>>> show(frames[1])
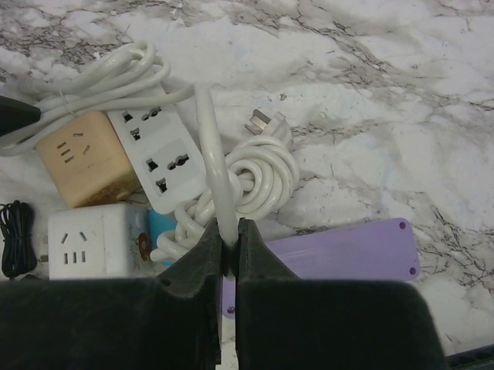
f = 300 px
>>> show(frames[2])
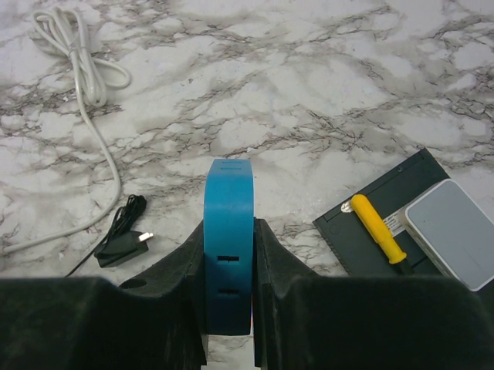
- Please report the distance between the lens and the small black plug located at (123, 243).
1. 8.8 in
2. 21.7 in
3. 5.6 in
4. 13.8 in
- 4
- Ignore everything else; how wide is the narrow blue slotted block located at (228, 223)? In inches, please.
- 0.6 in.
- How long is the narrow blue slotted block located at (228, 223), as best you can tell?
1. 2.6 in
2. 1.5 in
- 1
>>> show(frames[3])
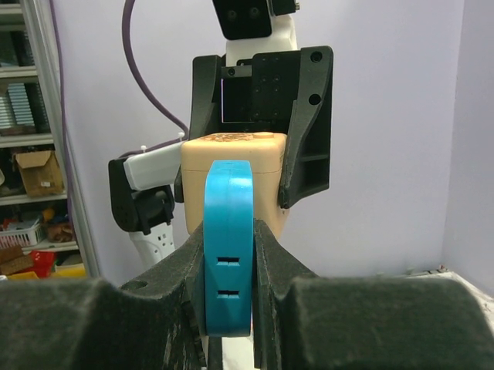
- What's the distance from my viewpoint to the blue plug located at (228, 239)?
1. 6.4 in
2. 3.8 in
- 2
